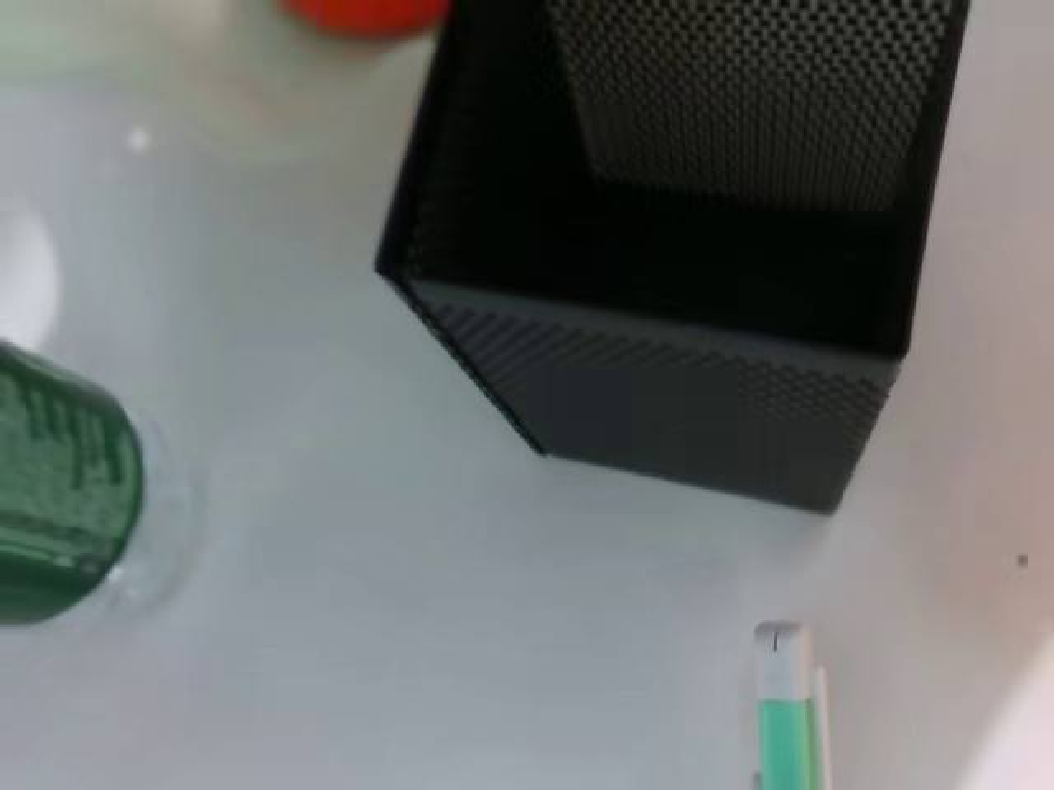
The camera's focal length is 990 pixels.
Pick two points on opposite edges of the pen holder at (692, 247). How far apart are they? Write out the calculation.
True size ≈ 7.2 cm
Edges: (402, 170), (921, 261)
Apparent size = √((921 − 402)² + (261 − 170)²) = 527 px
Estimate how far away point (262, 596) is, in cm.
24.7
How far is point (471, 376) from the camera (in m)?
0.184
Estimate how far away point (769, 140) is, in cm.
21.5
